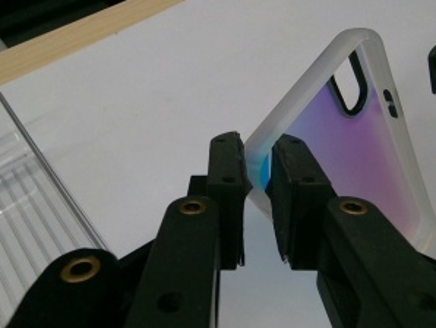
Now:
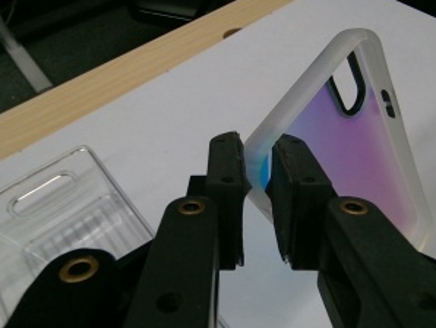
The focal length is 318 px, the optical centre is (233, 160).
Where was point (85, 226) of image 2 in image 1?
[4, 183]
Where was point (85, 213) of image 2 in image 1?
[7, 170]
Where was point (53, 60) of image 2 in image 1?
hidden
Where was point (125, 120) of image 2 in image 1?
[64, 80]
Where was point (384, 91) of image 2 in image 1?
on the gripper
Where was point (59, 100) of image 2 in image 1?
[0, 64]
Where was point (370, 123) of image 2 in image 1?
moved
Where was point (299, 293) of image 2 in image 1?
hidden
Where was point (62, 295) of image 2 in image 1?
on the gripper
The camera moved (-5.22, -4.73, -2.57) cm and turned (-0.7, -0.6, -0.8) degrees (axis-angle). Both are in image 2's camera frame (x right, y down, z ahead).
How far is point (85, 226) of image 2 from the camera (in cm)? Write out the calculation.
Same point in image 1: (4, 183)
Lens distortion: small
Corrected for the turn = (4, 183) rotated by (0.7, 0.6, 0.8) degrees = (9, 176)
Disparity in x = 9 − 85 = -76 px
Pixels from centre = 9 − 233 = -224 px
Depth = (focal length × move right − pixels from centre × move ahead) / disparity = (318 × (-5.22) − (-224) × (-2.57)) / (-76) = (-1659.96 − 575.68) / (-76) = -2235.64 / (-76) = 29.4 cm
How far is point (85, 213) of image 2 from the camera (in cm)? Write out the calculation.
Same point in image 1: (7, 170)
Lens distortion: small
Corrected for the turn = (7, 170) rotated by (0.7, 0.6, 0.8) degrees = (12, 163)
Disparity in x = 12 − 85 = -73 px
Pixels from centre = 12 − 233 = -221 px
Depth = (focal length × move right − pixels from centre × move ahead) / disparity = (318 × (-5.22) − (-221) × (-2.57)) / (-73) = (-1659.96 − 567.97) / (-73) = -2227.93 / (-73) = 30.5 cm
